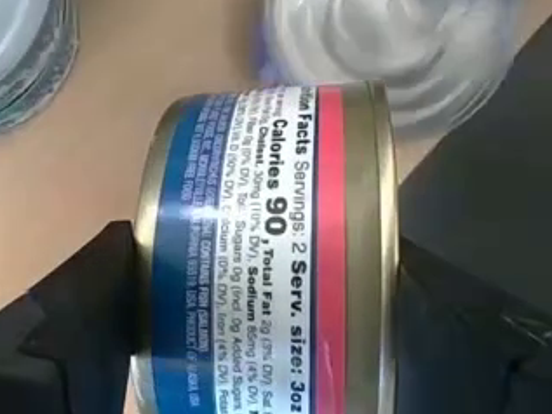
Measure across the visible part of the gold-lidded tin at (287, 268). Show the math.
Physical size ≈ 3.9 cm
Opposite edges: (141, 267), (395, 269)
Apparent size = √((395 - 141)² + (269 - 267)²) = 254 px
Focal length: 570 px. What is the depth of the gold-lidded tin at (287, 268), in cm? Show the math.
Depth = focal length · physical size / apparent size = 570 · 3.9 / 254 = 8.8 cm
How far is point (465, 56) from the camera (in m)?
0.182
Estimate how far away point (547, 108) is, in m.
0.259
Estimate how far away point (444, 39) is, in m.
0.181
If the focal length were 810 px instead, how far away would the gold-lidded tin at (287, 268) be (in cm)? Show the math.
Depth = focal length · physical size / apparent size = 810 · 3.9 / 254 = 12.4 cm
